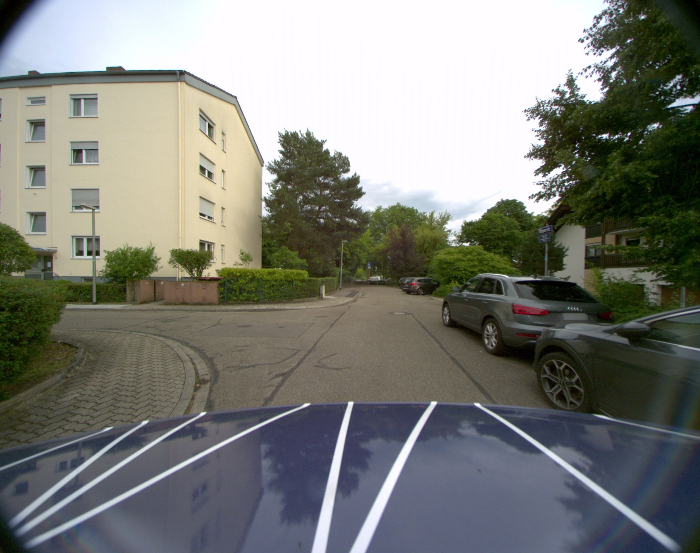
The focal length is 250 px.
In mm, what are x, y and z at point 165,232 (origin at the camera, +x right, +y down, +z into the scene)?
(-10803, -2716, 14253)

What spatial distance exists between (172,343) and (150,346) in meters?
0.59

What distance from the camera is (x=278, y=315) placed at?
33.7 ft

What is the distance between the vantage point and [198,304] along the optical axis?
11.3 m

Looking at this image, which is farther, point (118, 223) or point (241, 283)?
point (118, 223)

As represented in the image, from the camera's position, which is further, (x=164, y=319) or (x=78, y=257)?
(x=78, y=257)

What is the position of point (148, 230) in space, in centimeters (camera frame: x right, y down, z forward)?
(-1187, -286, 1435)

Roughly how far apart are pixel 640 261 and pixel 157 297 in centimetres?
1724

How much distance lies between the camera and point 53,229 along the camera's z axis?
14.6m

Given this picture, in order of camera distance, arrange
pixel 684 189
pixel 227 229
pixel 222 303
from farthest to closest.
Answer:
pixel 227 229, pixel 222 303, pixel 684 189

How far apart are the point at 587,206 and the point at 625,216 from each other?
0.65 m

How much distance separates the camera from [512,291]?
14.9 ft

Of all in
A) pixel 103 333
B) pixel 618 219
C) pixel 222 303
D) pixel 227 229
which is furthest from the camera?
pixel 227 229

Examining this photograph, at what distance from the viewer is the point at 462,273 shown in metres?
18.6

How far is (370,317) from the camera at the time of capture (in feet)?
31.5

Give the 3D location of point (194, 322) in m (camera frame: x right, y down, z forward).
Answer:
(-5.38, 1.49, 8.41)

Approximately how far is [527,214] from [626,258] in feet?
147

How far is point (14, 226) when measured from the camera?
1472 cm

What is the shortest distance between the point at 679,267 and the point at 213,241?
790 inches

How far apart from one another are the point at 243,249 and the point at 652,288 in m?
22.6

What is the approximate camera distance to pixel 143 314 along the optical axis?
1033 cm

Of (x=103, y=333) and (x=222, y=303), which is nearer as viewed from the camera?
(x=103, y=333)

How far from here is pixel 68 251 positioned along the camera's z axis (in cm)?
1458
